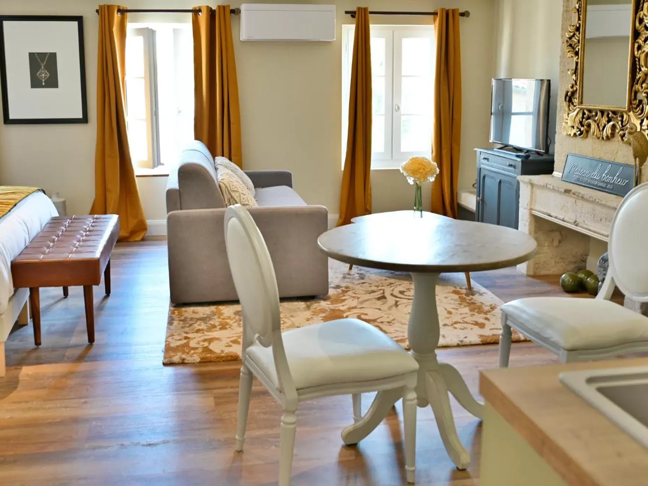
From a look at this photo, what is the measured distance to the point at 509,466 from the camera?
1.09 m

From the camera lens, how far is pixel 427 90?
697 centimetres

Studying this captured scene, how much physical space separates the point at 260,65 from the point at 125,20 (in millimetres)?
1208

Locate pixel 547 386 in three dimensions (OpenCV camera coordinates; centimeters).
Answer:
(34, 22, 109)

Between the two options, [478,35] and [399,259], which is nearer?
[399,259]

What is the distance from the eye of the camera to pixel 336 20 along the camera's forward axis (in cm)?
657

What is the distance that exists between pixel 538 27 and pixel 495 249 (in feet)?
12.9

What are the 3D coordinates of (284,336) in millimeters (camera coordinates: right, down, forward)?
(-130, 311, 2417)

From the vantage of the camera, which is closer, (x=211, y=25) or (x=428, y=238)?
(x=428, y=238)

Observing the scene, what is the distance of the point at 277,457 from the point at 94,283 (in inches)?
59.3

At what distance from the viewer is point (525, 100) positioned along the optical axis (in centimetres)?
563

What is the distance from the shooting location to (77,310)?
4.37 meters

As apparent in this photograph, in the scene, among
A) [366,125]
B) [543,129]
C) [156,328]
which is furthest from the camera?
[366,125]

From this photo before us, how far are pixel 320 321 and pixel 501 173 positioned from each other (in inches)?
92.5

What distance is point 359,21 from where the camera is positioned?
6.45 meters

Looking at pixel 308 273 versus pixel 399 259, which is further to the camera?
pixel 308 273

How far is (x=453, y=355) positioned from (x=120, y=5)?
444 centimetres

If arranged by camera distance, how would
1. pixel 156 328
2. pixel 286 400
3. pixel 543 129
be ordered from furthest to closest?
1. pixel 543 129
2. pixel 156 328
3. pixel 286 400

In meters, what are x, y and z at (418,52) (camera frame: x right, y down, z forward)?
(0.90, -1.80, 6.89)

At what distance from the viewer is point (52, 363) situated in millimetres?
3502

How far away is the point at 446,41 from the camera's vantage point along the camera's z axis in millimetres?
6620

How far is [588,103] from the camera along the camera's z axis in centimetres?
462

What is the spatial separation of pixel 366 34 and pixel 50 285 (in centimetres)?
396
